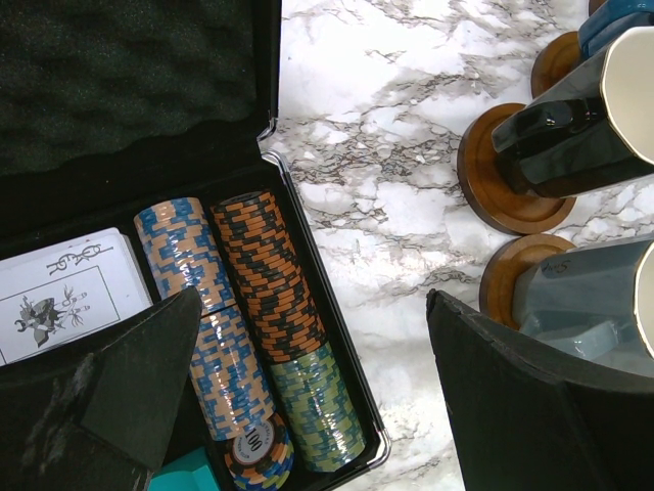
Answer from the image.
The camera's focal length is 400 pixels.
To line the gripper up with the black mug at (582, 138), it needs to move 153 millimetres to the right.
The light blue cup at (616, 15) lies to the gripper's right.
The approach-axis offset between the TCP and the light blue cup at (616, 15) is 190 millimetres.
